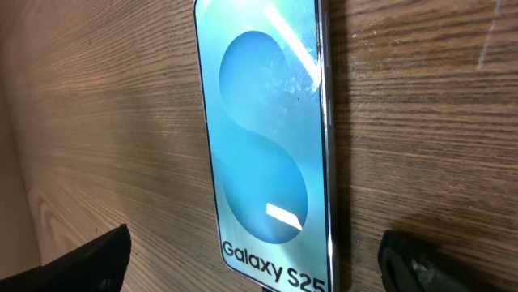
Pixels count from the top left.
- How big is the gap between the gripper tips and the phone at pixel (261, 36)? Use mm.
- approx. 79 mm
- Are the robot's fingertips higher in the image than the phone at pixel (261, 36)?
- no
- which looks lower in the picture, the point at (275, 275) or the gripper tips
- the point at (275, 275)
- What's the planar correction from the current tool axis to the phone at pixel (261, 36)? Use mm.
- right: 2 mm; up: 67 mm
